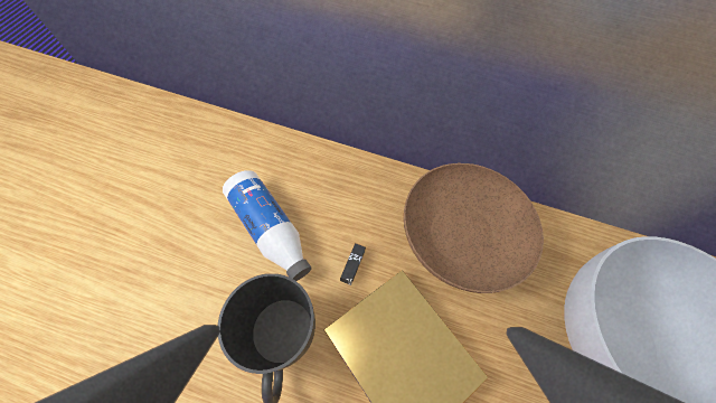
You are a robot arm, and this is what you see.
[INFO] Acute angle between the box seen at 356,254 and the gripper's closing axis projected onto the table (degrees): 69°
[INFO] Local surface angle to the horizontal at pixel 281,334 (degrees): 0°
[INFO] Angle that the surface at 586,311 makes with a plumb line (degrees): 0°
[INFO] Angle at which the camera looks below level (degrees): 63°
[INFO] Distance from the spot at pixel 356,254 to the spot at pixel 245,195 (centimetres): 16.7 centimeters
